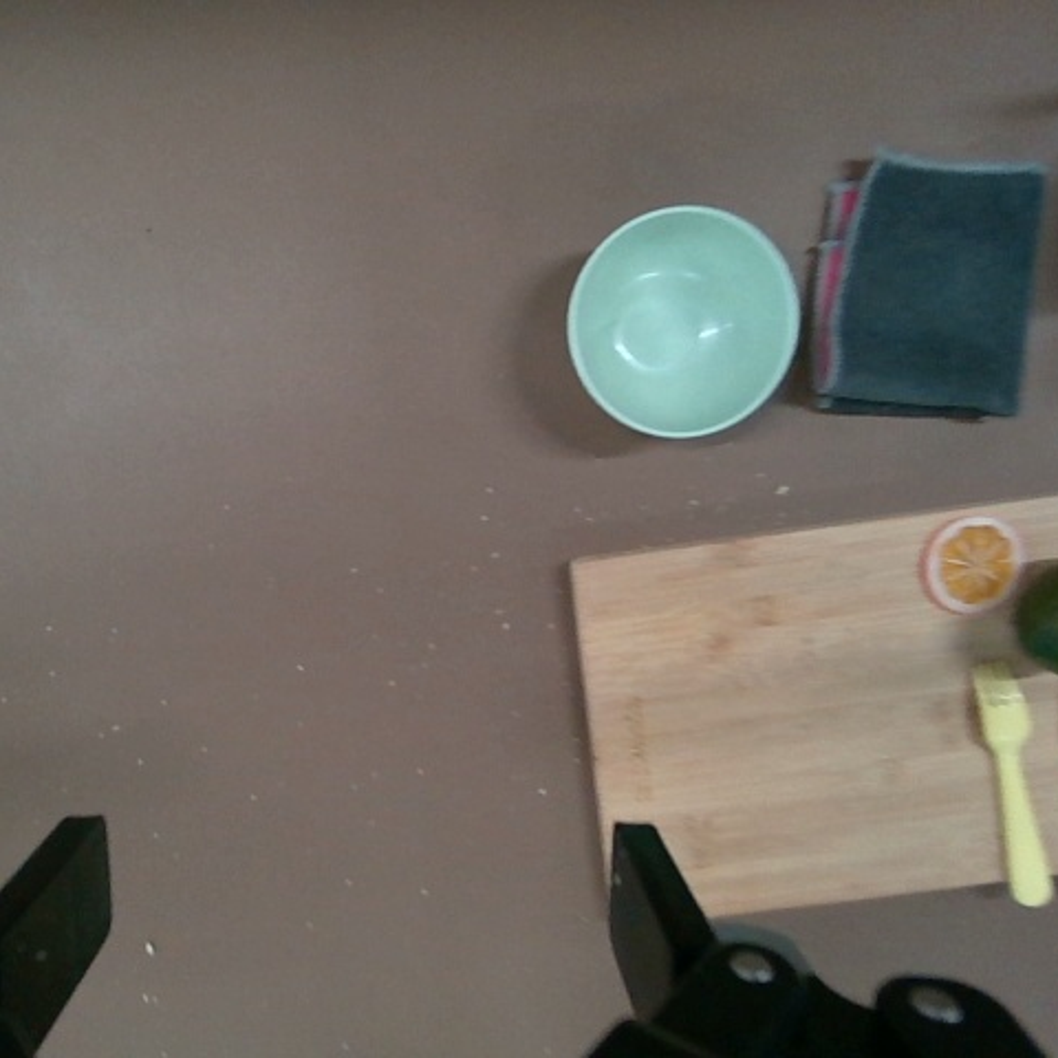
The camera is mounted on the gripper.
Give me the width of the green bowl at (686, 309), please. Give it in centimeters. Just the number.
12.0

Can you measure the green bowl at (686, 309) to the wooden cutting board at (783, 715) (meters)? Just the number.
0.249

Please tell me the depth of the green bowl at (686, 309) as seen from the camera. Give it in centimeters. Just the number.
48.6

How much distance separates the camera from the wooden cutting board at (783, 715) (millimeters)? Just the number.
515

